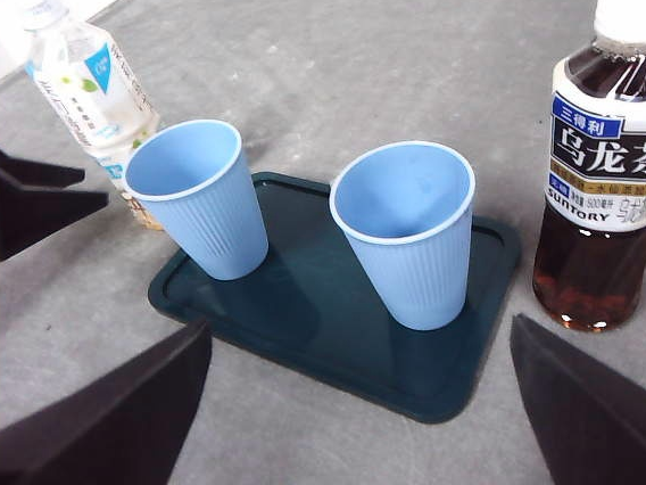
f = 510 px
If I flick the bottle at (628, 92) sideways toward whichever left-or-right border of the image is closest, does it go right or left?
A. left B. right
B. right
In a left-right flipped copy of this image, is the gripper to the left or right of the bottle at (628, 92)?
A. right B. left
A. right
